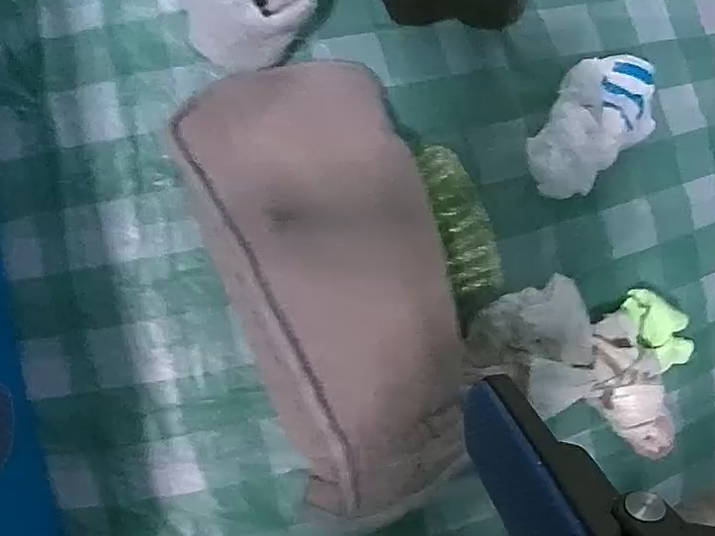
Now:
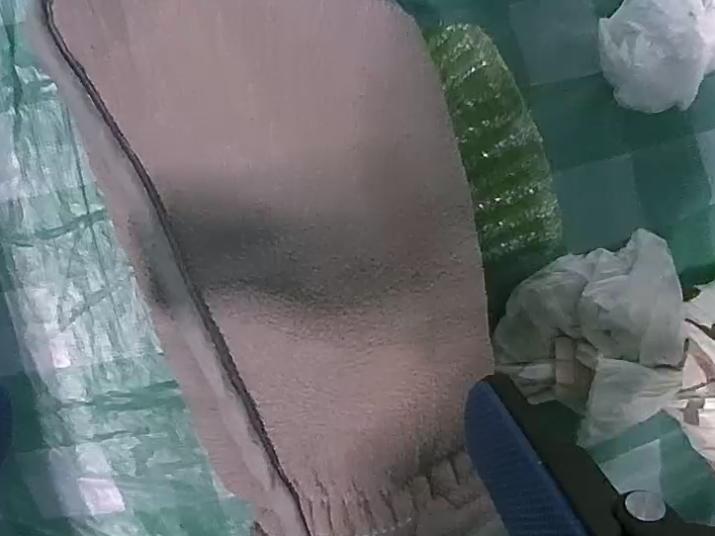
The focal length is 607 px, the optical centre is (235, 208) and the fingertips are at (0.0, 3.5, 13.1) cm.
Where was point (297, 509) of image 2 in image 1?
[347, 452]
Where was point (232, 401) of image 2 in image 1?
[304, 380]
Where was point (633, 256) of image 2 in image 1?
[551, 290]
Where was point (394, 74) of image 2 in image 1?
[397, 180]
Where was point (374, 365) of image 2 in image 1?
[393, 356]
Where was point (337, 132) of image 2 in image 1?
[365, 216]
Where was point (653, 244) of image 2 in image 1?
[564, 283]
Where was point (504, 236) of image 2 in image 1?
[465, 282]
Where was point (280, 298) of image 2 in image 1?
[335, 314]
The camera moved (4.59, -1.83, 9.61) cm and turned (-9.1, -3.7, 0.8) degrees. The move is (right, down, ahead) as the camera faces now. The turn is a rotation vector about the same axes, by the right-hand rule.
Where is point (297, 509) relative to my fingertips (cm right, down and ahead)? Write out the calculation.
In image 1: (347, 452)
Lens distortion: noticeable, but triangulation still works here
With the camera's turn undone = (347, 452) rotated by (9.1, 3.7, -0.8) degrees = (384, 347)
Shift in y = 347 − 509 = -162 px
Pixels from centre = 347 − 208 = 139 px
Depth = (focal length × move down − pixels from centre × move ahead) ÷ shift = (607 × (-1.83) − 139 × 9.61) ÷ (-162) = (-1110.81 − 1335.79) ÷ (-162) = -2446.6 ÷ (-162) = 15.1 cm
Right of the camera ≈ 1.7 cm
Down from the camera ≈ 8.2 cm
Offset = (right, down, depth) − fingertips = (1.7, 8.2, 15.1) − (0.0, 3.5, 13.1) = (1.7, 4.7, 2.0) cm
Between the fingers? no
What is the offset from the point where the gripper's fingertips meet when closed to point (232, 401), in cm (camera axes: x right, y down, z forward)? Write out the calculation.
In image 1: (304, 380)
Lens distortion: small
With the camera's turn undone = (304, 380) rotated by (9.1, 3.7, -0.8) degrees = (343, 279)
Shift in y = 279 − 401 = -122 px
Pixels from centre = 279 − 208 = 71 px
Depth = (focal length × move down − pixels from centre × move ahead) ÷ shift = (607 × (-1.83) − 71 × 9.61) ÷ (-122) = (-1110.81 − 682.31) ÷ (-122) = -1793.12 ÷ (-122) = 14.7 cm
Right of the camera = (x − centre x) × depth ÷ focal length = (232 − 235) × 14.7 ÷ 607 = -0.1 cm
Down from the camera = (y − centre y) × depth ÷ focal length = (401 − 208) × 14.7 ÷ 607 = 4.7 cm
Offset = (right, down, depth) − fingertips = (-0.1, 4.7, 14.7) − (0.0, 3.5, 13.1) = (-0.1, 1.2, 1.6) cm
Between the fingers? maybe
